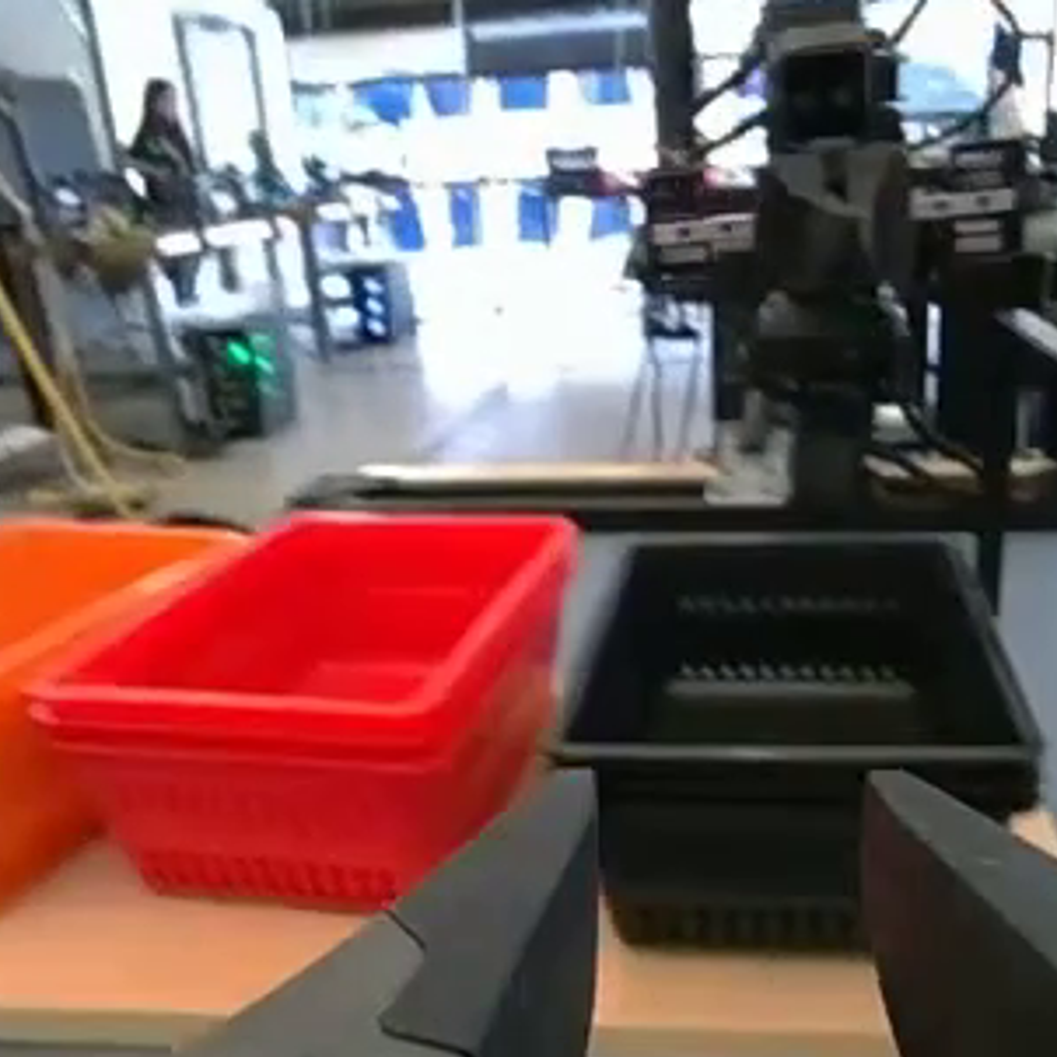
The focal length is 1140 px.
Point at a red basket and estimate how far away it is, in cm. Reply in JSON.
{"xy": [295, 729], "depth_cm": 27.5}
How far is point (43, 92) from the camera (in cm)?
433.7
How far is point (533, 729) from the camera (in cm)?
37.1
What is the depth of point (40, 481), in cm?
417.0
